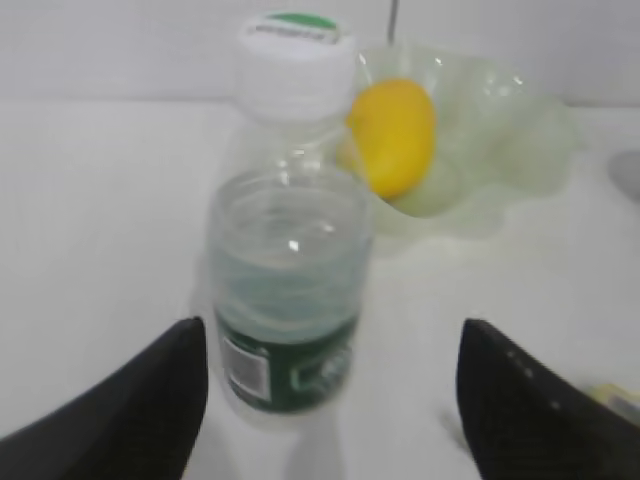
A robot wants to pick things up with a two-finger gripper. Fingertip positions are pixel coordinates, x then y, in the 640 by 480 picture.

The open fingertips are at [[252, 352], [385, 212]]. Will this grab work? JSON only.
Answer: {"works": false, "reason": "slips"}

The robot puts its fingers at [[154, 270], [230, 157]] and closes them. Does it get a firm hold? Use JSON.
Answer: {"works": false, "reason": "slips"}

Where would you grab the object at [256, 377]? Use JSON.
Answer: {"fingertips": [[182, 204], [401, 266]]}

